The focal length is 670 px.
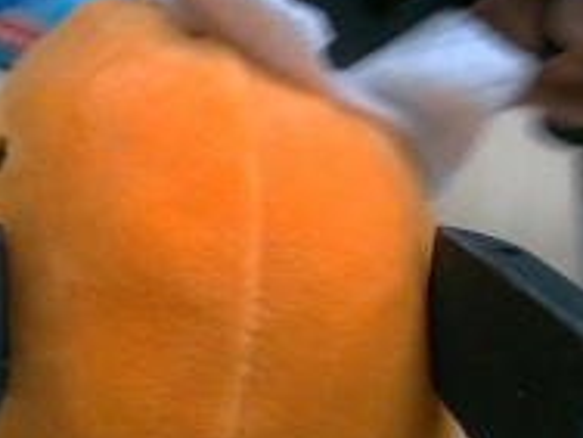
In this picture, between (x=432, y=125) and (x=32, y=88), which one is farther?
(x=432, y=125)

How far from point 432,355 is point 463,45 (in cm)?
5.3

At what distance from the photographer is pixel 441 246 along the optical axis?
0.098 metres

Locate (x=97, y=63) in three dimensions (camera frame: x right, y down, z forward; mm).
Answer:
(-26, -21, 88)

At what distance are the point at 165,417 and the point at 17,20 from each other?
11.57 inches

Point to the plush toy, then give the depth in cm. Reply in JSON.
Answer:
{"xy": [231, 321], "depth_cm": 9.3}

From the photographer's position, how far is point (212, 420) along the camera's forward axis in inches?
3.57

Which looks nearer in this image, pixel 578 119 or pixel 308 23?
pixel 308 23

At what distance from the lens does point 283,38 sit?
103 mm

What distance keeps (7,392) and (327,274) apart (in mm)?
44

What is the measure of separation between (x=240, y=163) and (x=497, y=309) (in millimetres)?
38

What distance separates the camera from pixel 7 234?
0.086 meters

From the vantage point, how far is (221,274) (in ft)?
0.283

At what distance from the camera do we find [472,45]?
0.120m

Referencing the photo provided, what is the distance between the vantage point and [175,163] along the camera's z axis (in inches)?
3.63

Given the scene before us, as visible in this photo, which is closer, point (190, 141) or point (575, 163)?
point (190, 141)

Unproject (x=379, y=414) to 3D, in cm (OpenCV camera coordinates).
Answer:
(1.1, 2.5, 9.0)

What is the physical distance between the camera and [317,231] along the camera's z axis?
0.093 meters
